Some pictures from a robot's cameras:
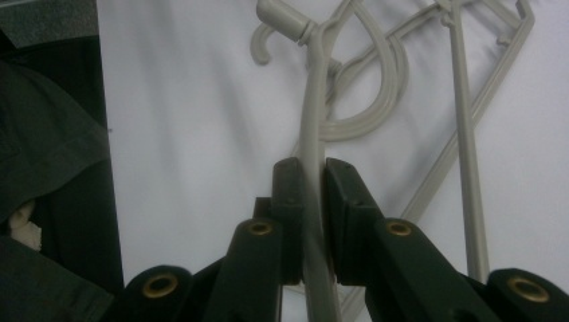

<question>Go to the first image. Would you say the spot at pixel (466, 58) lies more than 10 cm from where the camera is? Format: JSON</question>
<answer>{"answer": true}</answer>
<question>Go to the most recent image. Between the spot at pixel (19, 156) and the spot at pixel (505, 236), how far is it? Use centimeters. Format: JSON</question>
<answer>{"answer_cm": 41.4}</answer>
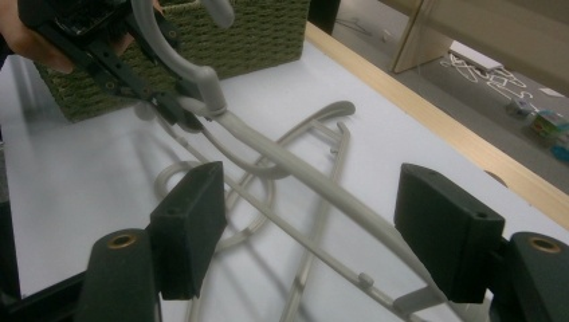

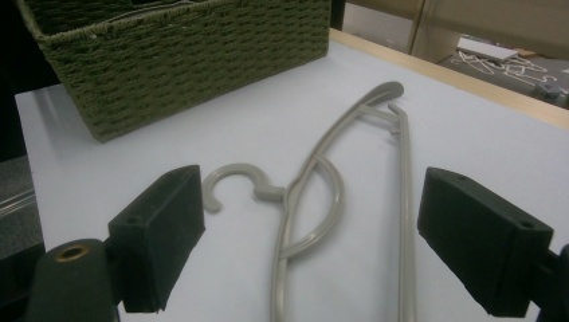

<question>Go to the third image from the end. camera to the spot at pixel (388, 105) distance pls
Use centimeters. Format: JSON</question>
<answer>{"answer_cm": 22.7}</answer>
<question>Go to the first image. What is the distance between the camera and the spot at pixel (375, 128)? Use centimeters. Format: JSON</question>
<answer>{"answer_cm": 22.3}</answer>
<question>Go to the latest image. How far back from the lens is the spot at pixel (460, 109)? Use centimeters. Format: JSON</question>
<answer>{"answer_cm": 37.2}</answer>
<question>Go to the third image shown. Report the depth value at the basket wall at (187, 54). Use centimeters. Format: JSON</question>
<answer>{"answer_cm": 34.8}</answer>
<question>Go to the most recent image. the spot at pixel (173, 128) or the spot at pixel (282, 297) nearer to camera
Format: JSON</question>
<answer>{"answer": "spot at pixel (282, 297)"}</answer>
